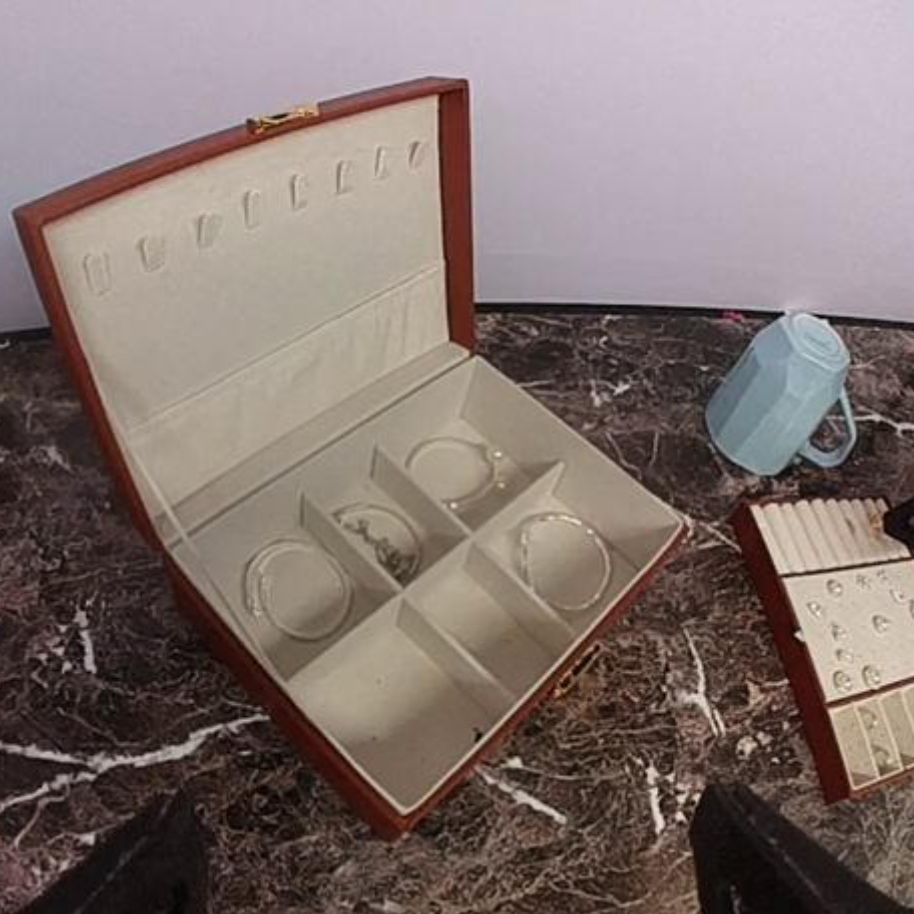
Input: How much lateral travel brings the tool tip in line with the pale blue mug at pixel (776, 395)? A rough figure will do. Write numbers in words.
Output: Right: twenty-three centimetres
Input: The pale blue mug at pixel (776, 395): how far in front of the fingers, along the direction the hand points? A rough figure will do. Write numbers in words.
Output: Thirty-six centimetres
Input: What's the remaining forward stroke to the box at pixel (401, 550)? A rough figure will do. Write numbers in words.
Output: Twenty-eight centimetres
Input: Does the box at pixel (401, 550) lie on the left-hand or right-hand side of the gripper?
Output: Left
